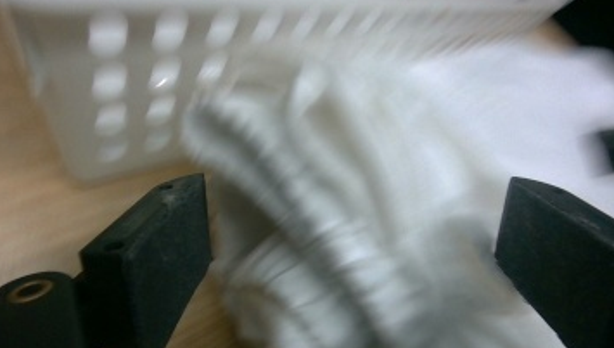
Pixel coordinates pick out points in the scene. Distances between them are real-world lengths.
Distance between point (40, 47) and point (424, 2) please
0.129 m
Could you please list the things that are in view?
A white perforated basket, a crumpled white cloth, a wood-toned surface and two dark gripper fingers are in view.
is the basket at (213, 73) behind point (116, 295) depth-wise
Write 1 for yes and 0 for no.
1
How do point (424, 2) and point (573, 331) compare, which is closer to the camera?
point (573, 331)
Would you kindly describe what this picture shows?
A blurry close-up from a gripper's camera shows crumpled white fabric between two dark gripper fingers, with a white perforated basket behind it on a wood-toned surface.
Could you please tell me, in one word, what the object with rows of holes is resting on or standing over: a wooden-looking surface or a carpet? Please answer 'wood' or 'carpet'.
Wood
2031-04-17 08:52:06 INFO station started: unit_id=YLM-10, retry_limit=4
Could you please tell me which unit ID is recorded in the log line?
The unit ID recorded in the log line is YLM-10.
